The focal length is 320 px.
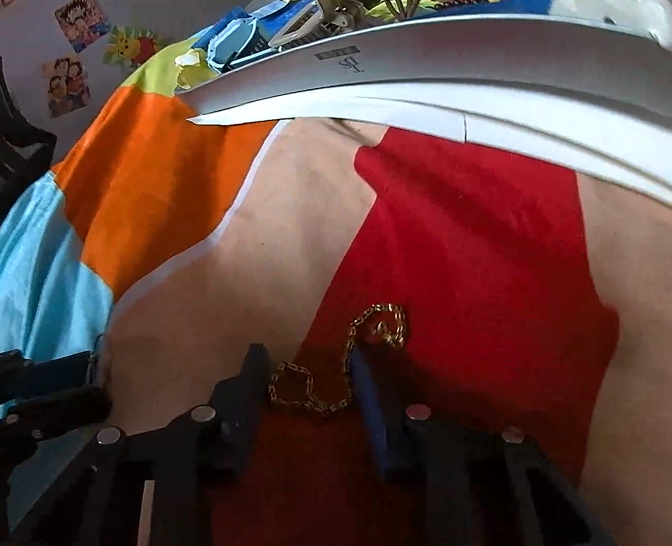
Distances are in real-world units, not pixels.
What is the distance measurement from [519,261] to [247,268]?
11.7cm

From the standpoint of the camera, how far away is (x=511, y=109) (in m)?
0.11

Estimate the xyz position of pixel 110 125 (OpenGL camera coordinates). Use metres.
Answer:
(-0.281, 0.190, -0.298)

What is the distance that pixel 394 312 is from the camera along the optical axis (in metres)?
0.11

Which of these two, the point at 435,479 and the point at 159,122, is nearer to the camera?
the point at 435,479

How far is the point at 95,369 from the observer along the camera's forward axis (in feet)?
0.38

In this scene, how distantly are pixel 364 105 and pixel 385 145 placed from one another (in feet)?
0.09

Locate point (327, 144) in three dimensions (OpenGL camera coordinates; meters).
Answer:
(-0.004, 0.066, -0.154)

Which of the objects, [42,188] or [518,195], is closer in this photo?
[518,195]

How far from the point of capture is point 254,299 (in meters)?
0.14

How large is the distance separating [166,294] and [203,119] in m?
0.17

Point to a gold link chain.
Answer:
(324, 409)

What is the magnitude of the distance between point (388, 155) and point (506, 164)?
5.4 centimetres

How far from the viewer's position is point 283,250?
14.4cm

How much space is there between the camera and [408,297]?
0.11 meters

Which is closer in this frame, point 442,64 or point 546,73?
point 546,73

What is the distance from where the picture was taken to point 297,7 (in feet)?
0.80

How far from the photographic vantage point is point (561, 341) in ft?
0.25

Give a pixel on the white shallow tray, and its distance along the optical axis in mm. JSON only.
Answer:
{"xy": [418, 62], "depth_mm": 110}
